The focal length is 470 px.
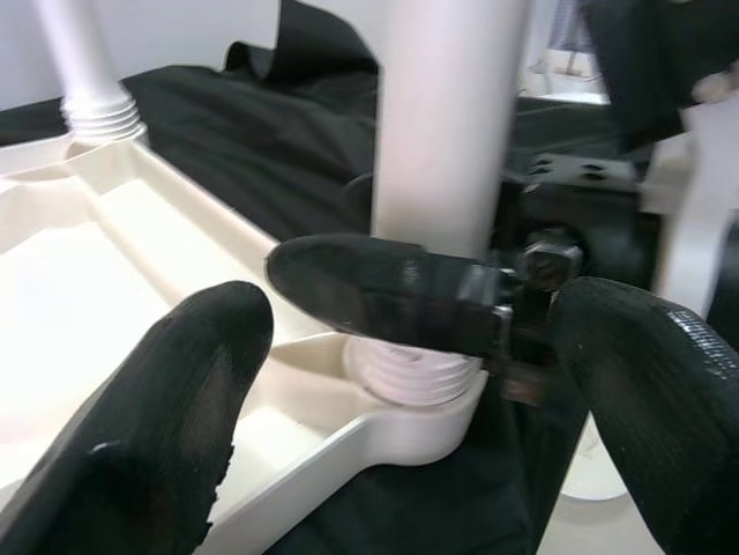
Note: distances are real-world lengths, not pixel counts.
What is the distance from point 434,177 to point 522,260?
3.3cm

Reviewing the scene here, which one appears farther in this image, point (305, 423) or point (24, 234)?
point (24, 234)

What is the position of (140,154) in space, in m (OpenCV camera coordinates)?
(-0.172, -0.090, 0.345)

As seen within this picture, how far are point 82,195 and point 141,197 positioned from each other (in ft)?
0.14

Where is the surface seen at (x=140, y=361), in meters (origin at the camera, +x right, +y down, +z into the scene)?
(-0.032, 0.012, 0.064)

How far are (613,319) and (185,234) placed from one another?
266 millimetres

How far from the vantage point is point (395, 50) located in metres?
0.12

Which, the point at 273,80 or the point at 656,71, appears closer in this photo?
the point at 656,71

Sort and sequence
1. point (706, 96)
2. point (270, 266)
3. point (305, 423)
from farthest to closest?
point (305, 423) → point (270, 266) → point (706, 96)

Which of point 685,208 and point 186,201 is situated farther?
point 186,201

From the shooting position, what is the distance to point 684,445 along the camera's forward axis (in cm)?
6.4

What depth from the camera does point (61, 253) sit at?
263 mm

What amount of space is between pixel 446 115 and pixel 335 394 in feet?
0.34

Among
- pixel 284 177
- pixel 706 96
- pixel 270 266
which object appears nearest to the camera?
pixel 706 96

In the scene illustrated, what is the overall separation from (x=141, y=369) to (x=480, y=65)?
0.10m

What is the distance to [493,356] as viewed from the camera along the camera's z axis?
125 mm

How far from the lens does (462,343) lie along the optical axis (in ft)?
0.39

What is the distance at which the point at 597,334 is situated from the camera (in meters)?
0.08

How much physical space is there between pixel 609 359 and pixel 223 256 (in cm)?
23.0

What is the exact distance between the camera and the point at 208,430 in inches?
2.71

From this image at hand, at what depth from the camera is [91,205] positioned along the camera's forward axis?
291 millimetres

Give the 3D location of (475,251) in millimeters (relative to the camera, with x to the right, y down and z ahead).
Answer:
(32, -7, 146)

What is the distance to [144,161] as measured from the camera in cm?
34.1
